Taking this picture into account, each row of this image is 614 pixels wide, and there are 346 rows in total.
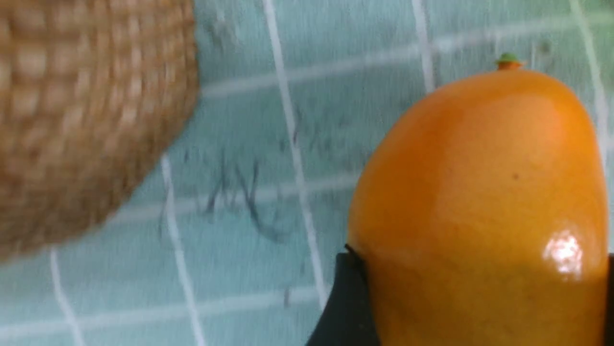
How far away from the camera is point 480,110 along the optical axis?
9.5cm

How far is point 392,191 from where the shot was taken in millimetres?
99

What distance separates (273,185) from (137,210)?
0.049m

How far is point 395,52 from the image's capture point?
0.142 meters

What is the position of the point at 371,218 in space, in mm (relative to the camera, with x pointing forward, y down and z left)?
(102, 10, -14)

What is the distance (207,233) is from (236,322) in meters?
0.033

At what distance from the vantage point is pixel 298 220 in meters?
0.149

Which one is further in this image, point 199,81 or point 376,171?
point 199,81

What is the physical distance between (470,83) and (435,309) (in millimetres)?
53

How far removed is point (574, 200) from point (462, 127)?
27mm

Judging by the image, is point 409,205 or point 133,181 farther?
point 133,181

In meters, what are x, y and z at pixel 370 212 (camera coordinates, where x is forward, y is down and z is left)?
(0.102, 0.008, -0.014)

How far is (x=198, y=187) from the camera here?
0.150 meters

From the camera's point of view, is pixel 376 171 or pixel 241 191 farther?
pixel 241 191

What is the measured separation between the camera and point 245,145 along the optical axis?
148 mm

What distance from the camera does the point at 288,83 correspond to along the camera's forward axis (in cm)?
14.5

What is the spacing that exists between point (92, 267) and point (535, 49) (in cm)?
16.7

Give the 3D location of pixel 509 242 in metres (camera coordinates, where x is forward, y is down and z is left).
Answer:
(0.087, 0.013, -0.040)

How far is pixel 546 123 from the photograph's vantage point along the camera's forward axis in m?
0.092

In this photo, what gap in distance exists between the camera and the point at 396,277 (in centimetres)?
9.7
